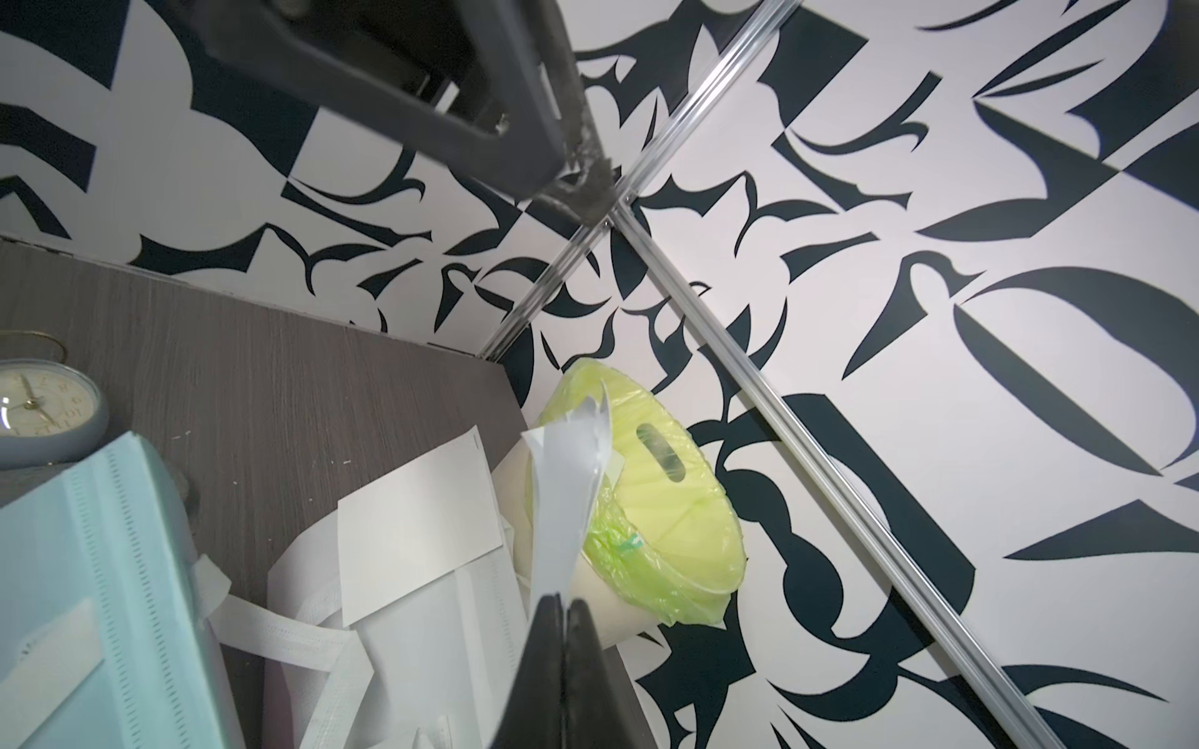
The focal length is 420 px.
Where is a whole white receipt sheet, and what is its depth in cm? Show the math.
Position in the image: (418, 521)
Edge pixels: (339, 564), (491, 484)
Size in pixels = sqrt((491 - 339)**2 + (564 - 484)**2) = 172 px
Actual size ~ 12.8 cm
Distance from the camera = focal length * actual size / size in pixels = 420 * 12.8 / 172 = 31.3 cm
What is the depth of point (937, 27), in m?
0.531
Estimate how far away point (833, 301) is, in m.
0.569
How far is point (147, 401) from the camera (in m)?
0.429
